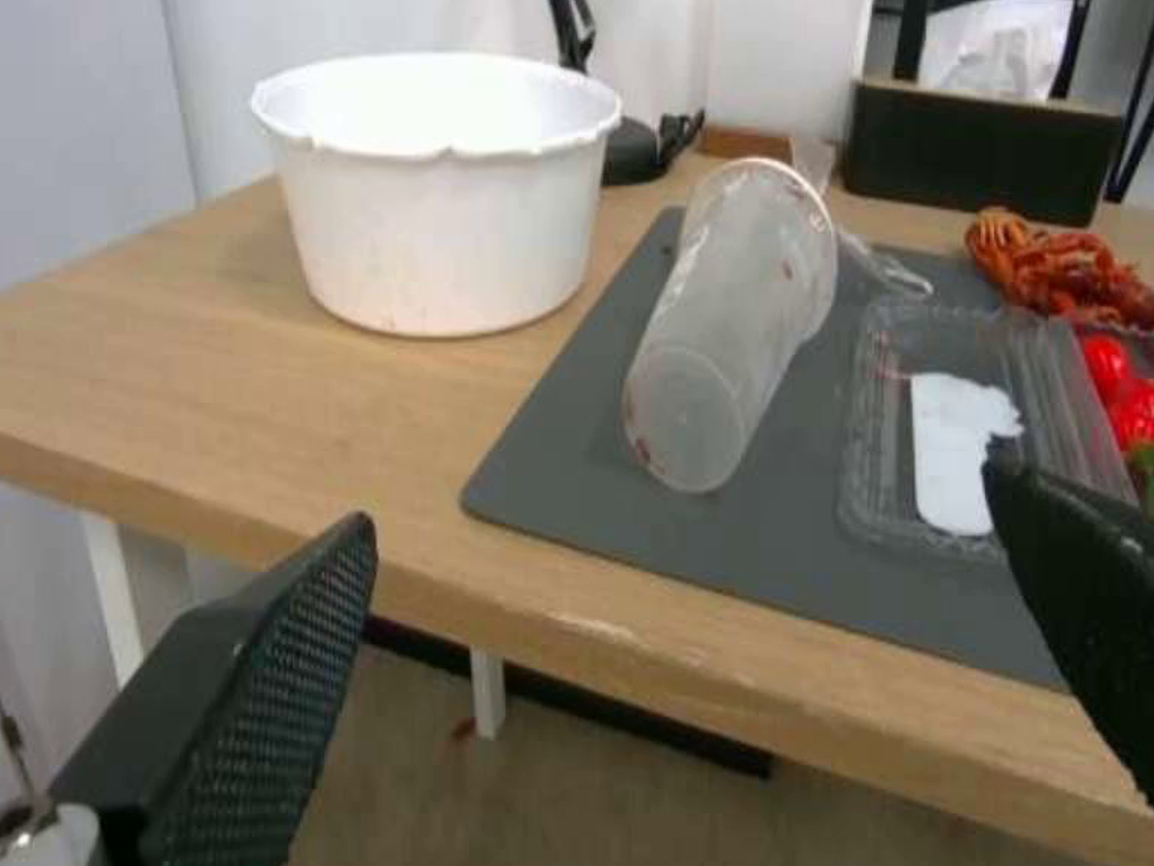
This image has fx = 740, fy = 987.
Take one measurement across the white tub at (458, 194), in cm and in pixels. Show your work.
True span ≈ 18.0 cm
Edges: (285, 194), (598, 194)
Span in pixels = 598 - 285 = 313 px
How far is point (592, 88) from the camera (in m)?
0.518
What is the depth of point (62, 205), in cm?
88.7
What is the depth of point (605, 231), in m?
0.596
